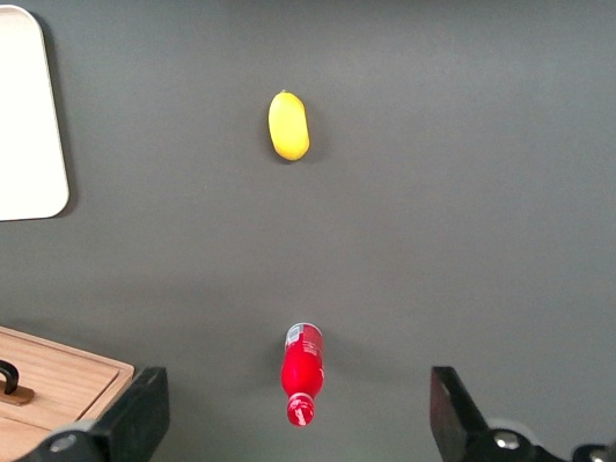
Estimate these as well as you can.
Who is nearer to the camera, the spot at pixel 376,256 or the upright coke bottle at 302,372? the upright coke bottle at 302,372
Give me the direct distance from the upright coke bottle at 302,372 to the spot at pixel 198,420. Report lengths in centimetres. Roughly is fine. 23cm
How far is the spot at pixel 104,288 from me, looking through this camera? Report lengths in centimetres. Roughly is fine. 63cm
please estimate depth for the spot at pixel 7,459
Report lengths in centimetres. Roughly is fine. 45cm
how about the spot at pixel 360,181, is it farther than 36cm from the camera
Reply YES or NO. YES
